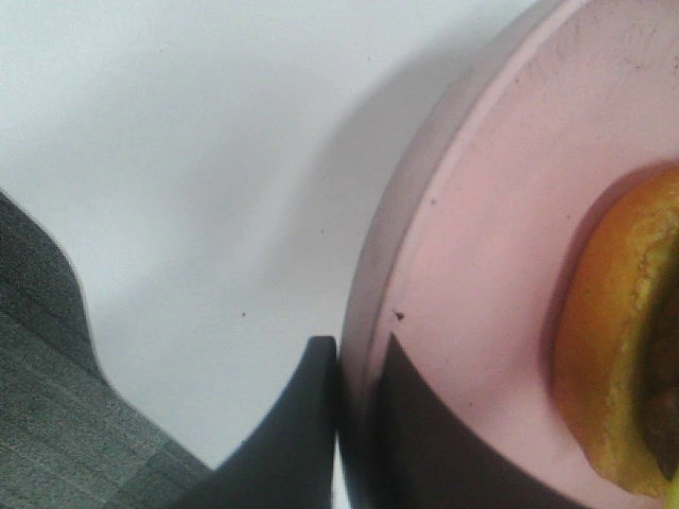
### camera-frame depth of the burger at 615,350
131 millimetres.

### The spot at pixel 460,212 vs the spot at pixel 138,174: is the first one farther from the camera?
Nope.

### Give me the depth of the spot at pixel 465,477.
67 millimetres.

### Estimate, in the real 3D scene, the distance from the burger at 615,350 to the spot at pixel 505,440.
37 millimetres.

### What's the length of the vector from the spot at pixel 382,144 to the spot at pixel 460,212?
93 millimetres.

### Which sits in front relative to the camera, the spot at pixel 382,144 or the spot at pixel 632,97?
The spot at pixel 632,97.

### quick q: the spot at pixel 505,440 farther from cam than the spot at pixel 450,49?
Nope.

